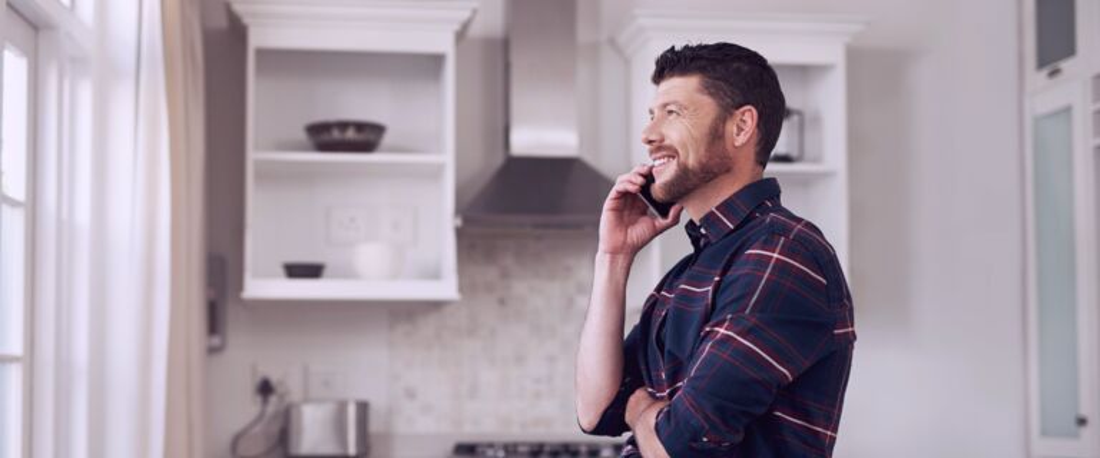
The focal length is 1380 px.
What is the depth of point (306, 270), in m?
3.97
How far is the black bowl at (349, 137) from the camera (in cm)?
401.2
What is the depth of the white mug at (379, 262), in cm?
401.6
